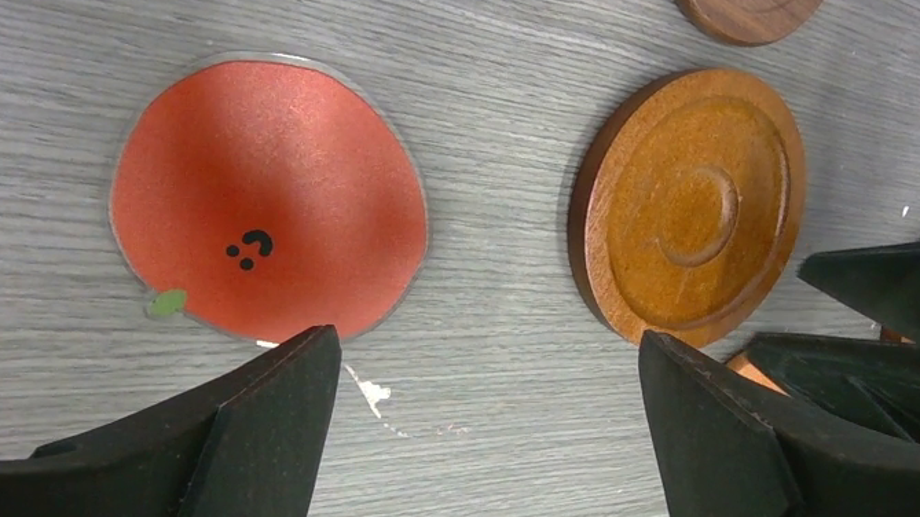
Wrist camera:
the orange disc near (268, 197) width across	3.4 in
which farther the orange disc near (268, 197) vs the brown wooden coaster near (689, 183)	the brown wooden coaster
